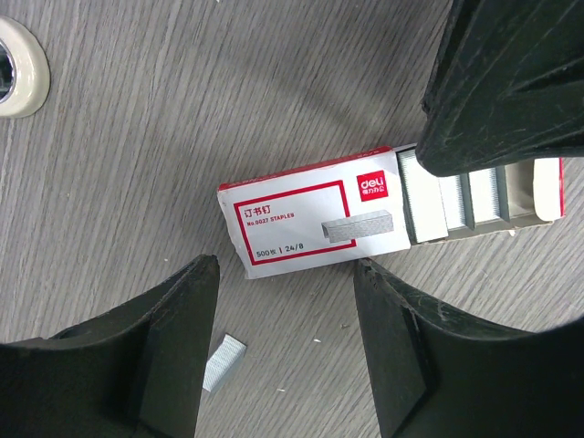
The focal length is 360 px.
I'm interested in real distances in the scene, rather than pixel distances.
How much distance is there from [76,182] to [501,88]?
0.159 m

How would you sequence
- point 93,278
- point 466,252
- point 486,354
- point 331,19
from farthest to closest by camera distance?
point 93,278 > point 466,252 > point 331,19 > point 486,354

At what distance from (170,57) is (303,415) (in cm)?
17.5

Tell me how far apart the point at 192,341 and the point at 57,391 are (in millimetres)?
62

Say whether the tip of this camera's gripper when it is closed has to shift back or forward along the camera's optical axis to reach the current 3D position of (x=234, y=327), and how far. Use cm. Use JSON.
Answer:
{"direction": "forward", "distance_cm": 1.9}

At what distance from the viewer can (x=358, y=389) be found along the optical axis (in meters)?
0.172

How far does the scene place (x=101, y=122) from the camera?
0.474 ft

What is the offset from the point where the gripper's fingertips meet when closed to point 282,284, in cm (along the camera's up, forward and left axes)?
(-1.0, 0.9, 0.1)

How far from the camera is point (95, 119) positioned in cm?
14.4

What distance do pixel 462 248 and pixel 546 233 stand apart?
3.2 centimetres

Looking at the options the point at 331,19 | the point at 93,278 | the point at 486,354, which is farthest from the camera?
the point at 93,278

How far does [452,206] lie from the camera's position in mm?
140

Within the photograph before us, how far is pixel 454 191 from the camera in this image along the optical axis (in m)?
0.138

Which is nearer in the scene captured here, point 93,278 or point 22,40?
point 22,40

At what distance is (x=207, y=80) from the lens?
0.445 feet

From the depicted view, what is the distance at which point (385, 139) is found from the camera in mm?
136

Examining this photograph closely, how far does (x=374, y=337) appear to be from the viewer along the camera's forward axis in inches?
4.56

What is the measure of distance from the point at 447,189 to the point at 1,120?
0.184m

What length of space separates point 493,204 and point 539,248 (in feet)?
0.092

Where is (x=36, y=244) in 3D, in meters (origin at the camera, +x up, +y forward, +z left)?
(-0.011, 0.165, 0.119)

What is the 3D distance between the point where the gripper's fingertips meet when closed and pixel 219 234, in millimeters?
31

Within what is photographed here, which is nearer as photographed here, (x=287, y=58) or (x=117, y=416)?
(x=117, y=416)

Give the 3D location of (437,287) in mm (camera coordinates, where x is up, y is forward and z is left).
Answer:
(-29, 152, -62)

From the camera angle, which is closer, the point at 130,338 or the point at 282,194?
the point at 130,338

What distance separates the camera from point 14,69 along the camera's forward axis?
5.22 inches

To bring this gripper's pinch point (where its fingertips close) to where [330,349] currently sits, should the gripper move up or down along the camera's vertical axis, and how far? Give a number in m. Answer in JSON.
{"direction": "down", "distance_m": 0.042}

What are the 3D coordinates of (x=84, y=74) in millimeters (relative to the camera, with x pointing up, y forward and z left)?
(58, 139, 82)
